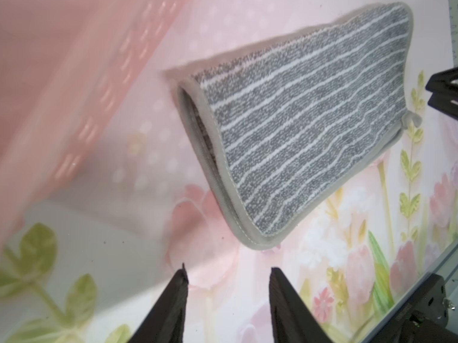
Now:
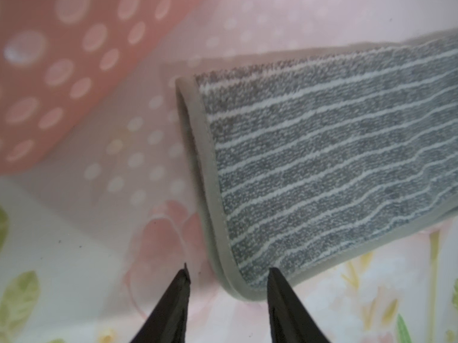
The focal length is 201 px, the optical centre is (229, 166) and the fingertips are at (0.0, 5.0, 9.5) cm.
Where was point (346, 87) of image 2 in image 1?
[302, 64]
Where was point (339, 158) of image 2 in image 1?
[307, 120]
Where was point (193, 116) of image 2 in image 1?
[201, 108]
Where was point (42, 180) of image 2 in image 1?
[77, 193]
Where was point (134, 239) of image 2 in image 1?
[166, 224]
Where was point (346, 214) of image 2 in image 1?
[320, 162]
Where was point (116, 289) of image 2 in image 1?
[160, 270]
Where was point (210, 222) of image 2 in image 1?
[226, 192]
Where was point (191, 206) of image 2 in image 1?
[205, 185]
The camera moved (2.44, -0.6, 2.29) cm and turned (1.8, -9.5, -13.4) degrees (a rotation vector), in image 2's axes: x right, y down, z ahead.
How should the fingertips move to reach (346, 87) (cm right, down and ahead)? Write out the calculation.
Same point in image 1: (302, 64)
Lens distortion: small, but non-square pixels can throw off triangulation
Depth by eye ≈ 13.1 cm
Right of the camera ≈ 7.6 cm
Down from the camera ≈ -4.8 cm
Offset = (right, down, depth) − fingertips = (7.6, -4.8, 13.1) − (0.0, 5.0, 9.5) = (7.6, -9.8, 3.6) cm
Between the fingers? no
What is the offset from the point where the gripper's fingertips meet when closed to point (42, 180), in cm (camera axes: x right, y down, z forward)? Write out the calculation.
Same point in image 1: (77, 193)
Lens distortion: small
With the camera's turn undone = (77, 193) rotated by (-1.8, 9.5, 13.4) degrees = (121, 168)
Shift in x = 121 − 42 = 79 px
Pixels from centre = 121 − 229 = -108 px
Depth = (focal length × move right − pixels from centre × move ahead) / shift = (201 × 2.44 − (-108) × 2.29) / 79 = (490.44 − (-247.32)) / 79 = 737.76 / 79 = 9.3 cm
Right of the camera = (x − centre x) × depth / focal length = (42 − 229) × 9.3 / 201 = -8.7 cm
Down from the camera = (y − centre y) × depth / focal length = (180 − 166) × 9.3 / 201 = 0.6 cm
Offset = (right, down, depth) − fingertips = (-8.7, 0.6, 9.3) − (0.0, 5.0, 9.5) = (-8.7, -4.4, -0.2) cm
Between the fingers? no
